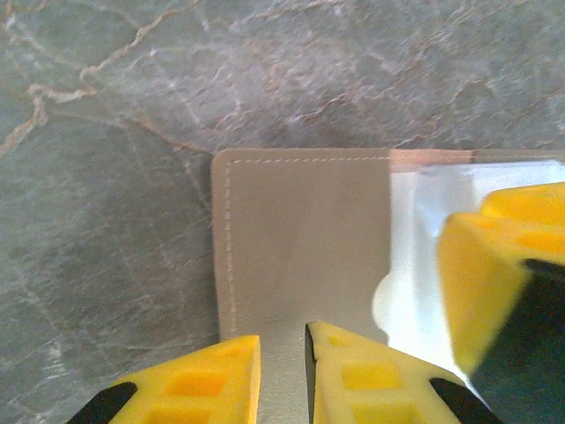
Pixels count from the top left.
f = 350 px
(1) Depth estimate for the spot at pixel x=141, y=357, please. (in inches)
Solution: about 4 inches
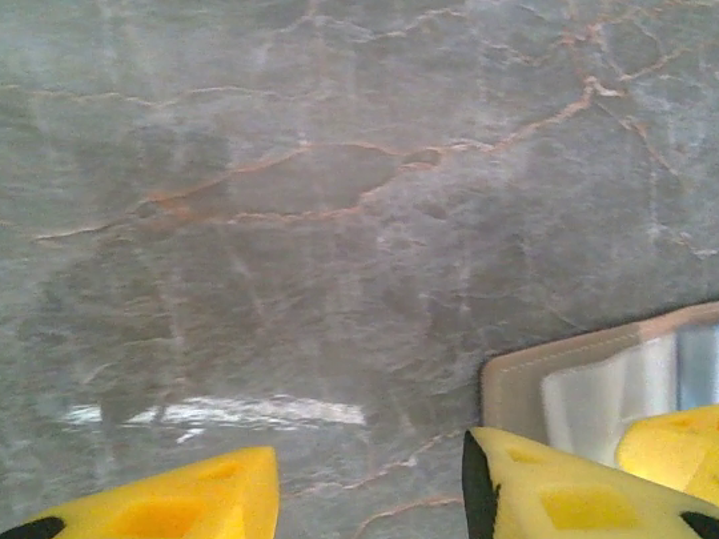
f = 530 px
(2) Depth estimate for the spot at pixel x=547, y=204, please. (in inches)
Solution: about 6 inches
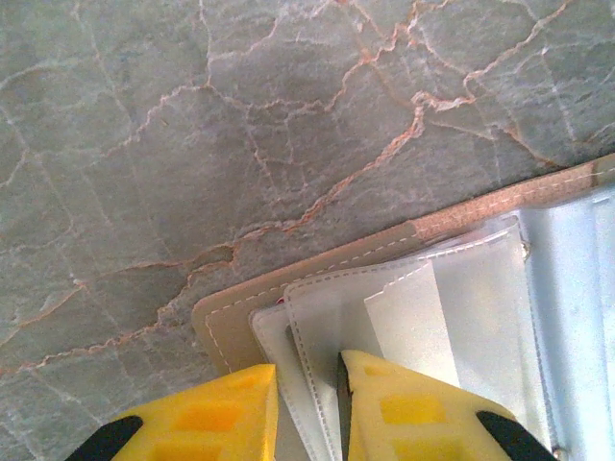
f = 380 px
(3) Depth estimate for the spot at pixel x=353, y=363, please. (in inches)
Solution: about 3 inches
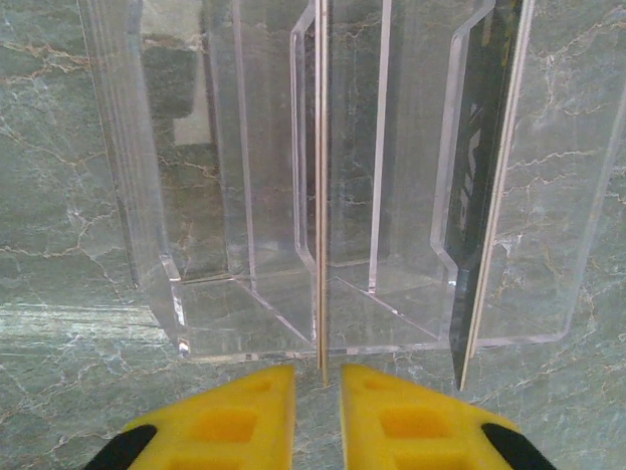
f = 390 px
(4) Depth estimate for the spot at pixel x=68, y=311, please. (in inches)
Solution: about 5 inches
